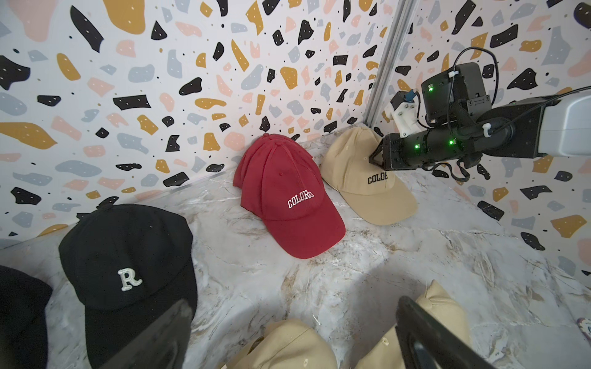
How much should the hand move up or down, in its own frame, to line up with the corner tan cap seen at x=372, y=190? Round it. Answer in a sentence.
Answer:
It's 13 cm down.
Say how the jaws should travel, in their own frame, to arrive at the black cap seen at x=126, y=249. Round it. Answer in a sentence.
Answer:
Move 26 cm left, 13 cm down and 18 cm forward.
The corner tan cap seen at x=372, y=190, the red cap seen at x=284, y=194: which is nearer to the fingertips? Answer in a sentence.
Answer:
My pick is the red cap.
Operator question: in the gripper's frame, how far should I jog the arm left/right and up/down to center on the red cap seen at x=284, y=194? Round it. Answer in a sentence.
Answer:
The alignment correction needed for the red cap seen at x=284, y=194 in the gripper's own frame is 2 cm left and 11 cm down.
